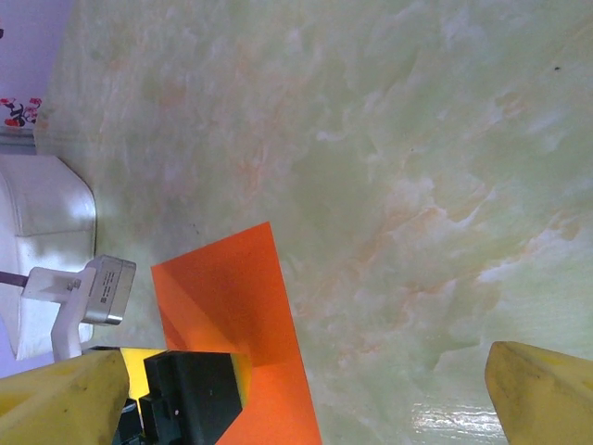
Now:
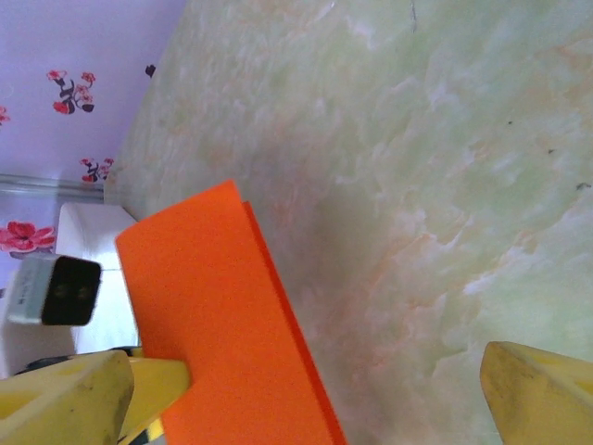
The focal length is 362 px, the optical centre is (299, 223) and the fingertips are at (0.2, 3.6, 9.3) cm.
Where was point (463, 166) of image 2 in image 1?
[487, 125]
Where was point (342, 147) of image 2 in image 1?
[325, 94]
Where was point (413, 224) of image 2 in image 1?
[417, 195]
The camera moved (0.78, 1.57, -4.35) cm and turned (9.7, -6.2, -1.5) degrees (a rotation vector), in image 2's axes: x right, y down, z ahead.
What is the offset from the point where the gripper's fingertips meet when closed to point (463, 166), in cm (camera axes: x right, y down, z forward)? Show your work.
Same point in image 1: (487, 125)
Lens distortion: small
Corrected for the turn = (487, 125) rotated by (-9.7, 6.2, 1.5) degrees = (535, 190)
Parallax in x = 535 - 463 = 72 px
Pixels from centre = 535 - 299 = 236 px
Depth = (focal length * move right - pixels from centre * move ahead) / parallax = (362 * 0.78 - 236 * (-4.35)) / 72 = (282.36 - (-1026.6)) / 72 = 1308.96 / 72 = 18.2 cm
Right of the camera = (x - centre x) * depth / focal length = (463 - 299) * 18.2 / 362 = 8.2 cm
Down from the camera = (y - centre y) * depth / focal length = (166 - 223) * 18.2 / 362 = -2.9 cm
Offset = (right, down, depth) - fingertips = (8.2, -2.9, 18.2) - (0.2, 3.6, 9.3) = (8.0, -6.5, 8.9) cm
Between the fingers? no
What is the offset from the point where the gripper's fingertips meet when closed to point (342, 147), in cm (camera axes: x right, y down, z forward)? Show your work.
Same point in image 1: (325, 94)
Lens distortion: small
Corrected for the turn = (325, 94) rotated by (-9.7, 6.2, 1.5) degrees = (365, 160)
Parallax in x = 365 - 342 = 23 px
Pixels from centre = 365 - 299 = 66 px
Depth = (focal length * move right - pixels from centre * move ahead) / parallax = (362 * 0.78 - 66 * (-4.35)) / 23 = (282.36 - (-287.1)) / 23 = 569.46 / 23 = 24.8 cm
Right of the camera = (x - centre x) * depth / focal length = (342 - 299) * 24.8 / 362 = 2.9 cm
Down from the camera = (y - centre y) * depth / focal length = (147 - 223) * 24.8 / 362 = -5.2 cm
Offset = (right, down, depth) - fingertips = (2.9, -5.2, 24.8) - (0.2, 3.6, 9.3) = (2.7, -8.8, 15.5) cm
Between the fingers? no
